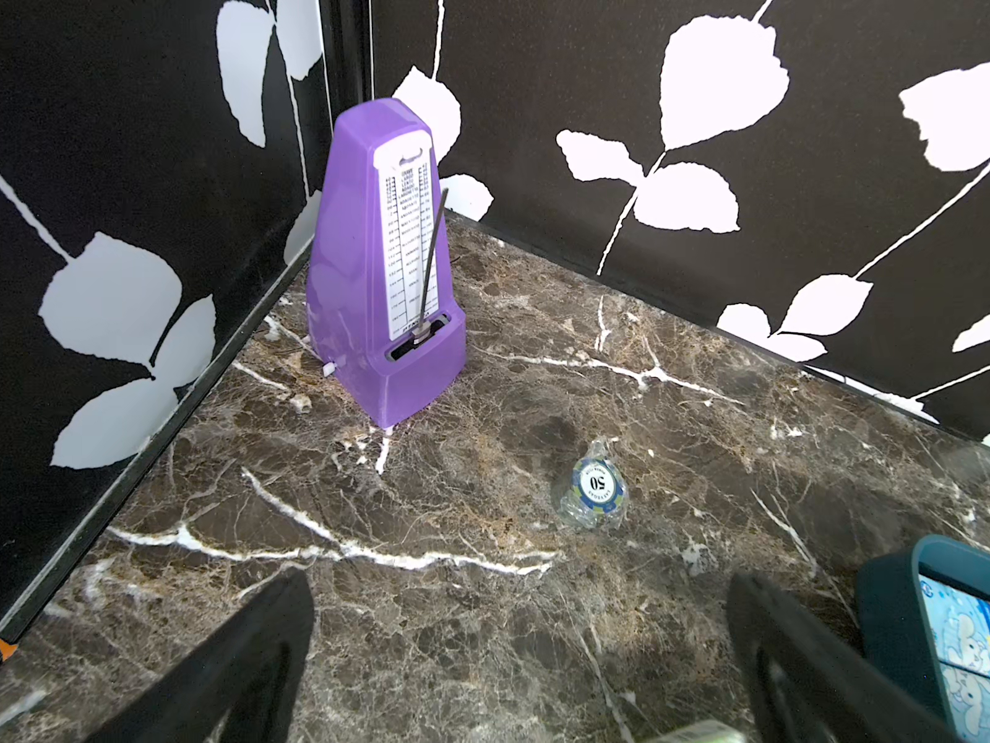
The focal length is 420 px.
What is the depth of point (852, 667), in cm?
6.7
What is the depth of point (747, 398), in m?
0.449
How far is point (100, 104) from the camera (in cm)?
21.0
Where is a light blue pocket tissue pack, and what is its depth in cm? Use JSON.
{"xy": [985, 708], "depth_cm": 28.8}
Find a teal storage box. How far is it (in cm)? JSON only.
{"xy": [890, 602], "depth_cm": 32.7}
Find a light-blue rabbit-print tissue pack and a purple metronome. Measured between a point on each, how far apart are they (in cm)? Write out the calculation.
Light-blue rabbit-print tissue pack: pixel (960, 615), depth ≈ 31.9 cm
Purple metronome: pixel (395, 349), depth ≈ 29.3 cm
Difference in the image plane ≈ 46.7 cm
Depth difference = 31.9 − 29.3 = 2.6 cm
Distance = √(difference in the image plane² + depth difference²) = √(46.7² + 2.6²) = 46.8 cm
